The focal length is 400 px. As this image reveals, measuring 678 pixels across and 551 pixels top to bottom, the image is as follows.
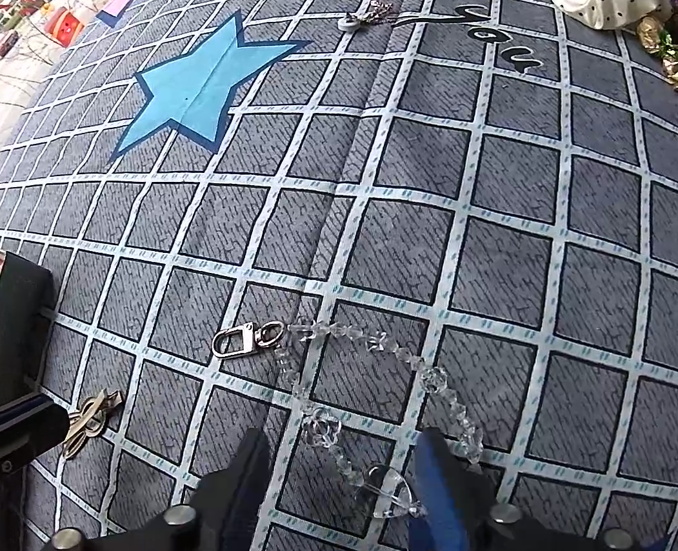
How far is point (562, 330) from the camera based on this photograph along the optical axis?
123 mm

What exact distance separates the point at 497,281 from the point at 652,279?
6.7 cm

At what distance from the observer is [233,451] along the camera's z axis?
5.30 inches

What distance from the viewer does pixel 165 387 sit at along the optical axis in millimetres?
151

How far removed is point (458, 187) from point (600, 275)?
0.212ft

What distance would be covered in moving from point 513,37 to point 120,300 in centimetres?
24.4

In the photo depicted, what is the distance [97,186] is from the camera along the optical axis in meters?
0.203

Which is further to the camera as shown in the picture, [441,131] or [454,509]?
[441,131]

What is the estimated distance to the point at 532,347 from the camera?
124mm

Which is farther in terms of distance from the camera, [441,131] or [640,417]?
[441,131]

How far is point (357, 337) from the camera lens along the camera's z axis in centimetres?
13.9

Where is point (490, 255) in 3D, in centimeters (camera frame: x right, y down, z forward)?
(5.5, -0.8, 13.8)

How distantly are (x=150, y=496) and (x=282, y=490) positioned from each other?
6.4 cm

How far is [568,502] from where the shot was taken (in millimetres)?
103

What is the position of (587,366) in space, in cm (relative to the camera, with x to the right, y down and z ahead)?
(8.7, 2.9, 11.7)

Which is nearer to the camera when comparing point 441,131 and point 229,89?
point 441,131

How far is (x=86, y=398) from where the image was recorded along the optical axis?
160 millimetres

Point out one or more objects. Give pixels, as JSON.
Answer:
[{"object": "clear bead chain", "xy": [384, 410]}]
